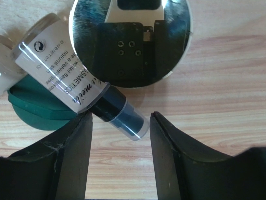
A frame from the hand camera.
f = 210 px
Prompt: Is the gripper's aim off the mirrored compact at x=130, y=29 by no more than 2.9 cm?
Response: no

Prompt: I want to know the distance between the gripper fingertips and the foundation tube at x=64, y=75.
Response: 5.5 cm

